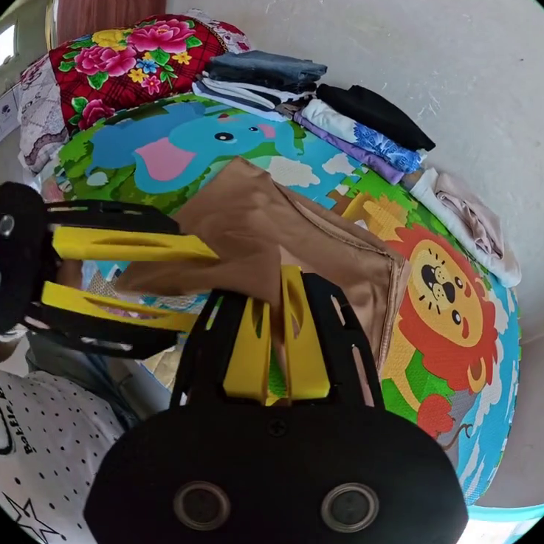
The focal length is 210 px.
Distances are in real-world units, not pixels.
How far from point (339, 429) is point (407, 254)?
461 mm

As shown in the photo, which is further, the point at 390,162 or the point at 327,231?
the point at 390,162

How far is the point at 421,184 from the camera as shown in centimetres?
50.3

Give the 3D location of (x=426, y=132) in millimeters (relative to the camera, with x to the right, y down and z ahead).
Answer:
(642, -581, 603)

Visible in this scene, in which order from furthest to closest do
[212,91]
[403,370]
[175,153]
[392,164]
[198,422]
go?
[212,91] → [392,164] → [175,153] → [403,370] → [198,422]

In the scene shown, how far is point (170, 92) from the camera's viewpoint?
55.4cm

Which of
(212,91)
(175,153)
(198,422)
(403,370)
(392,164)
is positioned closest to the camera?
(198,422)

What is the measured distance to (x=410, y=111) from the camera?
583mm

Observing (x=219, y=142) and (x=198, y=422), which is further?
(x=219, y=142)

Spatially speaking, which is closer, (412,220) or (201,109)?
(412,220)

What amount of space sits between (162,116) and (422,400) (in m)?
0.951

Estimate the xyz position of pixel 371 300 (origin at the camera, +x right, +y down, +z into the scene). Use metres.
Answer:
(0.158, 0.045, 0.307)

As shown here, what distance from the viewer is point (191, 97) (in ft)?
1.971

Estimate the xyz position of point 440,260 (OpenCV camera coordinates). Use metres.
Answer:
(0.422, -0.028, 0.419)

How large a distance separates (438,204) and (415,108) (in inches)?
18.63

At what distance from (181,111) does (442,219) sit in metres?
0.908

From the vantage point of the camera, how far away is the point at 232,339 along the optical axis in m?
0.075

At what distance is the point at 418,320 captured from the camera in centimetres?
32.2

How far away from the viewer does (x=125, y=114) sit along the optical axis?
18.58 inches

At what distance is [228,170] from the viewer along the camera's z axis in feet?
1.286

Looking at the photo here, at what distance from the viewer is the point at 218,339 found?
0.245ft

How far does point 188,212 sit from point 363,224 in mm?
349

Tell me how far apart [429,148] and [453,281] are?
1.367 feet
